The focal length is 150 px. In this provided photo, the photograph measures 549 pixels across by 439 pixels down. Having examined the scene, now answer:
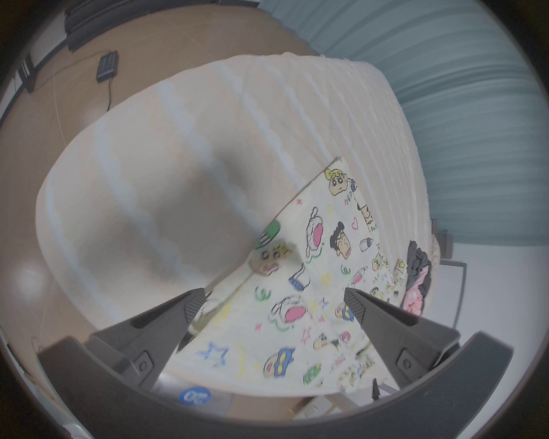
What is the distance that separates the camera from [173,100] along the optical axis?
103 mm

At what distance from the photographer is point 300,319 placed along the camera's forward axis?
0.495 ft

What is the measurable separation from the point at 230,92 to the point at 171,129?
79 mm

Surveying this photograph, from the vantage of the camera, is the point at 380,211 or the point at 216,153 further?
the point at 380,211

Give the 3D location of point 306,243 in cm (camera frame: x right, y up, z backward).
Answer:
(3.9, -2.8, -17.2)

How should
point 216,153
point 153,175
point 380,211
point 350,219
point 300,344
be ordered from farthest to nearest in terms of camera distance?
point 380,211 > point 350,219 > point 300,344 > point 216,153 > point 153,175

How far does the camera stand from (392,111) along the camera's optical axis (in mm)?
457

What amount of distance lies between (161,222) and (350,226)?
245mm

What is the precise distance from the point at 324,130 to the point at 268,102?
98mm

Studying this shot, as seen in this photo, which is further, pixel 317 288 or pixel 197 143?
pixel 317 288

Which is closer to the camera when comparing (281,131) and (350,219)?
(281,131)

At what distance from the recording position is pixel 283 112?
16.6 cm

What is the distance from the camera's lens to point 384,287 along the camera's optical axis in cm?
30.4

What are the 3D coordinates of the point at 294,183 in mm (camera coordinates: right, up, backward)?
(25, 43, -171)

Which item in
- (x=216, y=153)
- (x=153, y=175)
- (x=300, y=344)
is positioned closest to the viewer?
(x=153, y=175)

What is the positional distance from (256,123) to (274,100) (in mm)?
53

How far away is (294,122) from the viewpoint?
175 mm

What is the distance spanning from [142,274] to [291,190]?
16.7 centimetres

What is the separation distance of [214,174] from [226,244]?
0.210ft

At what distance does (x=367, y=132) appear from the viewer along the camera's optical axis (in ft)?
0.92

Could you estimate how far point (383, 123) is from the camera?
1.155ft

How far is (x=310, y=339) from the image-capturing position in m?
0.16

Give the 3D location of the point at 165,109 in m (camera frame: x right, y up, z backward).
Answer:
(-0.102, 0.103, -0.099)
